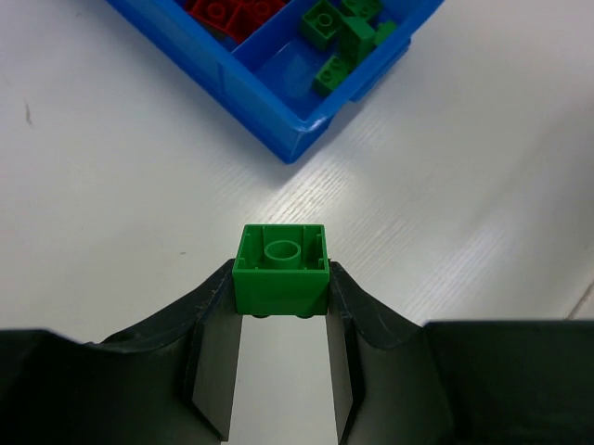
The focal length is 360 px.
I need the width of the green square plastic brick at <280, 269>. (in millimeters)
33mm
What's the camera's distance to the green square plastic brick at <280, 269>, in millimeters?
132mm
